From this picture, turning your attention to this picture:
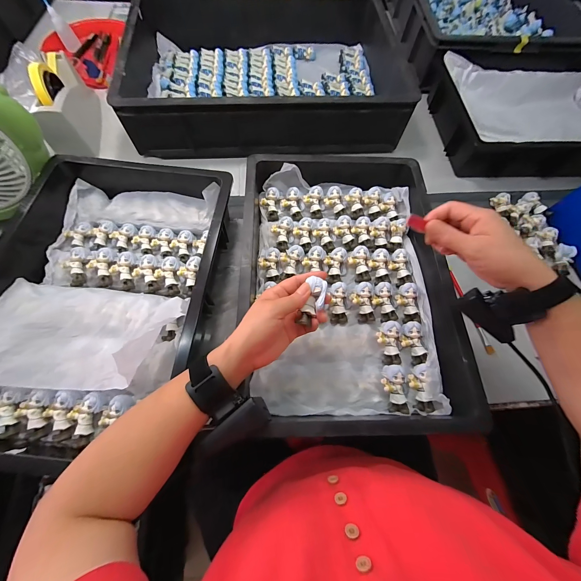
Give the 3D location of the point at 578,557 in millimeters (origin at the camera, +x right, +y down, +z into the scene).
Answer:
(248, 230, 225)

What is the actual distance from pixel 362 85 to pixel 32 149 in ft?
2.262

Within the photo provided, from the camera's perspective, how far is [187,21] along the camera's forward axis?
633 mm

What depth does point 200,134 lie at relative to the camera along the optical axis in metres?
0.522

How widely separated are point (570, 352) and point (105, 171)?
2.328 feet

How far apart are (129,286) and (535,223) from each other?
29.25 inches

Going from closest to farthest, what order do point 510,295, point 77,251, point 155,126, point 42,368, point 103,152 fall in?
point 510,295, point 42,368, point 77,251, point 155,126, point 103,152

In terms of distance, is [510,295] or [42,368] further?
[42,368]

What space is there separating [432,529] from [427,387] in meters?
0.177

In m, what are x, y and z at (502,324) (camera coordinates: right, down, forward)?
(0.250, 0.040, 0.308)

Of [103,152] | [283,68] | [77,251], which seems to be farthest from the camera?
[283,68]

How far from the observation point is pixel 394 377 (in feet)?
1.191

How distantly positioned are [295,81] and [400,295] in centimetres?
58.8

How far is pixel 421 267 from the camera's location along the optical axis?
17.35 inches

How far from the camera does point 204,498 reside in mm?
526

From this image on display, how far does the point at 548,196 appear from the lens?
0.553m

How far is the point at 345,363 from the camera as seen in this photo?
0.386 m

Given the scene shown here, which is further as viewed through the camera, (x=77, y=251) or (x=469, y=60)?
(x=469, y=60)

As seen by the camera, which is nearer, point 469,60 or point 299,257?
point 299,257

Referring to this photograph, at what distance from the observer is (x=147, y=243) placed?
0.456m

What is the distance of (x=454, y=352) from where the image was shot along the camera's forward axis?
352 millimetres

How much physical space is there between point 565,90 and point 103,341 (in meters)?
1.109

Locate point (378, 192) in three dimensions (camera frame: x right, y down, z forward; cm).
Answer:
(16.5, -18.5, 49.0)
